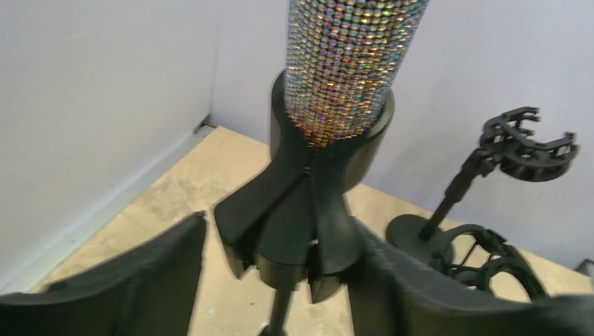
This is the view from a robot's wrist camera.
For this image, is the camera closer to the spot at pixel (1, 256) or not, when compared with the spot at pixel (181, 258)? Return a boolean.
false
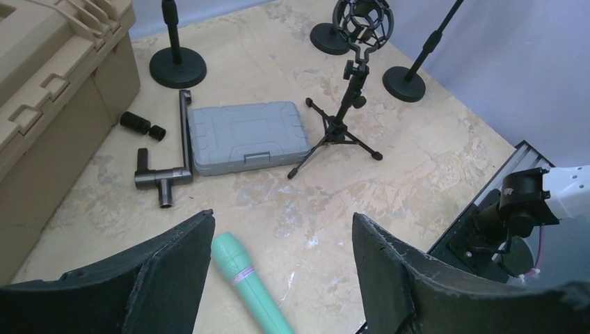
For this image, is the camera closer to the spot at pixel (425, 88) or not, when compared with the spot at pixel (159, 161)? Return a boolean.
false
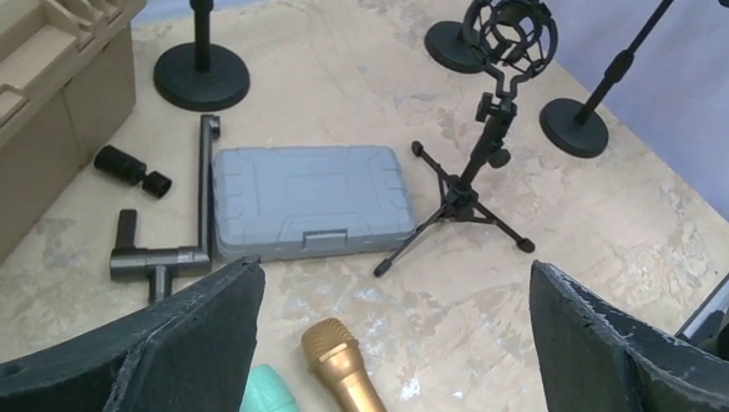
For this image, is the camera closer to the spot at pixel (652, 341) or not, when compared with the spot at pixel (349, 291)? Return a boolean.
true
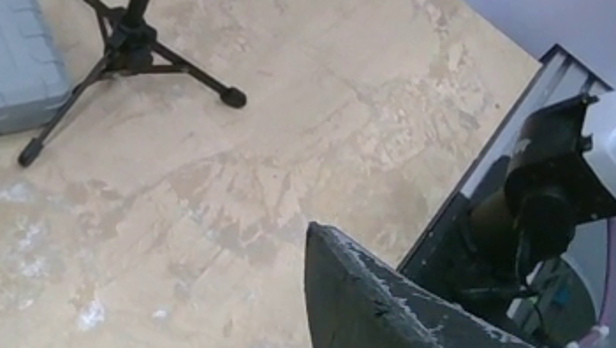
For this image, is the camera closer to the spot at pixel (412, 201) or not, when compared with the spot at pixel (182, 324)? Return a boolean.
false
